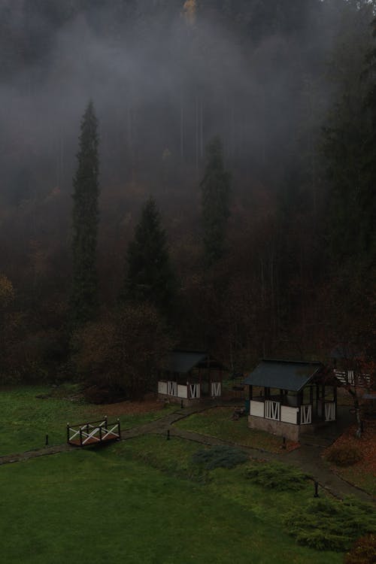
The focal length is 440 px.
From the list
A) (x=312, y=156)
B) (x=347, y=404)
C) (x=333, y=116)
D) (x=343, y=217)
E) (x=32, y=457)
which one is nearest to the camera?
(x=32, y=457)

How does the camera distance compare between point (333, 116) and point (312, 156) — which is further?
point (312, 156)

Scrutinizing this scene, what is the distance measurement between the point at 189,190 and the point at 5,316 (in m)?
38.9

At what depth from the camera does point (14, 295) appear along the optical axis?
2120 inches

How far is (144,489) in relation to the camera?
731 inches

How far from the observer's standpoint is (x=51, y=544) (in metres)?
13.4

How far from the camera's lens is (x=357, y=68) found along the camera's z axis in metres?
42.8

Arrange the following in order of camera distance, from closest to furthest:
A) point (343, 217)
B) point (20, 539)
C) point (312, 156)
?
point (20, 539)
point (343, 217)
point (312, 156)

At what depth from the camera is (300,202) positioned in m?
56.1

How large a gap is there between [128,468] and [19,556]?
943 cm

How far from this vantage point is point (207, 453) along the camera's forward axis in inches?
874

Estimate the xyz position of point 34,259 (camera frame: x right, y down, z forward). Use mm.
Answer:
(-22104, -3189, 63938)

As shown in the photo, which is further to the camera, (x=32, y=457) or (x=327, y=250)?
(x=327, y=250)

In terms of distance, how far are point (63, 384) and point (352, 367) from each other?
32.3 metres

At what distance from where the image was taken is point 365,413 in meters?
27.1

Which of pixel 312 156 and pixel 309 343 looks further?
pixel 312 156

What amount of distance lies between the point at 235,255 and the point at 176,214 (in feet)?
67.6

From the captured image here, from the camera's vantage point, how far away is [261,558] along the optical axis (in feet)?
41.3

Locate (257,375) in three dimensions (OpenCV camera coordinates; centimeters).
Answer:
(433, 582, 2767)

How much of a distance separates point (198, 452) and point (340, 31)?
1883 inches

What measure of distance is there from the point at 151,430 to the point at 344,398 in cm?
1573

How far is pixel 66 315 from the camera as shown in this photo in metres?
52.8

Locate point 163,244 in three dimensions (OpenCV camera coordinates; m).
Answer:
(-2.67, -4.16, 48.69)
